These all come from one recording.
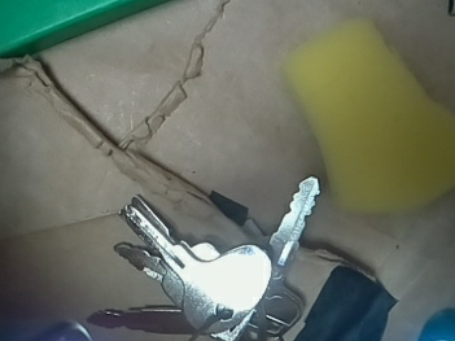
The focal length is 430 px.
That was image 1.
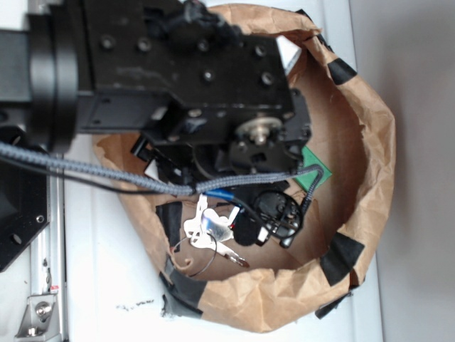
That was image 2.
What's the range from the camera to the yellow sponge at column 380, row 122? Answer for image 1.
11.2cm.

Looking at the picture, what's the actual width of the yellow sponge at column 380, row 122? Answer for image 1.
3.3cm.

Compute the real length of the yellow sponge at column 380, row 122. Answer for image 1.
5.5cm.

